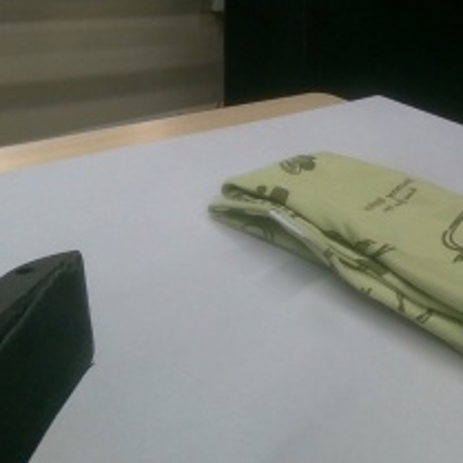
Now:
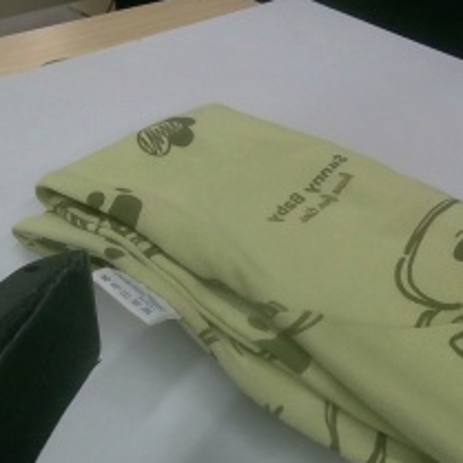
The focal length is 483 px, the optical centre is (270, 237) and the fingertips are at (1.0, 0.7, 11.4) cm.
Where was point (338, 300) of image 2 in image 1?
[407, 246]
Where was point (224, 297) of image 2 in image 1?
[336, 241]
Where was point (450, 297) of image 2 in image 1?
out of view
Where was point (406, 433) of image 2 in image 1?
[443, 299]
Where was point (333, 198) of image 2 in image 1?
[403, 201]
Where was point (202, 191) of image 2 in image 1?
[322, 193]
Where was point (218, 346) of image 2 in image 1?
[334, 258]
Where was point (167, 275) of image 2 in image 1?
[304, 226]
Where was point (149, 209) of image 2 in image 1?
[293, 194]
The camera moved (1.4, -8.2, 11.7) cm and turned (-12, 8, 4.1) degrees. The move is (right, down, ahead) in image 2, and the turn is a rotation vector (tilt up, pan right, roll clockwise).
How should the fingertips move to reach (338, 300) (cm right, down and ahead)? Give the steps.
Same point in image 1: (407, 246)
Lens distortion: small
Without the rotation = (407, 246) rotated by (12, -8, -4.1) degrees = (335, 137)
Shift in y = 137 - 300 = -163 px
Pixels from centre = 137 - 237 = -100 px
Depth = (focal length * move down - pixels from centre * move ahead) / shift = (483 * (-8.2) - (-100) * 11.7) / (-163) = (-3960.6 - (-1170)) / (-163) = -2790.6 / (-163) = 17.1 cm
Right of the camera = (x - centre x) * depth / focal length = (338 - 270) * 17.1 / 483 = 2.4 cm
Down from the camera = (y - centre y) * depth / focal length = (300 - 237) * 17.1 / 483 = 2.2 cm
From the fingertips = (right, down, depth) - fingertips = (2.4, 2.2, 17.1) - (1.0, 0.7, 11.4) = (1.4, 1.5, 5.7) cm
Between the fingers? no
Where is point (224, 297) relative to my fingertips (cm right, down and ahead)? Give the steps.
Same point in image 1: (336, 241)
Lens distortion: small
Without the rotation = (336, 241) rotated by (12, -8, -4.1) degrees = (265, 136)
Shift in y = 136 - 297 = -161 px
Pixels from centre = 136 - 237 = -101 px
Depth = (focal length * move down - pixels from centre * move ahead) / shift = (483 * (-8.2) - (-101) * 11.7) / (-161) = (-3960.6 - (-1181.7)) / (-161) = -2778.9 / (-161) = 17.3 cm
Right of the camera = (x - centre x) * depth / focal length = (224 - 270) * 17.3 / 483 = -1.6 cm
Down from the camera = (y - centre y) * depth / focal length = (297 - 237) * 17.3 / 483 = 2.1 cm
From the fingertips = (right, down, depth) - fingertips = (-1.6, 2.1, 17.3) - (1.0, 0.7, 11.4) = (-2.6, 1.4, 5.9) cm
Between the fingers? no
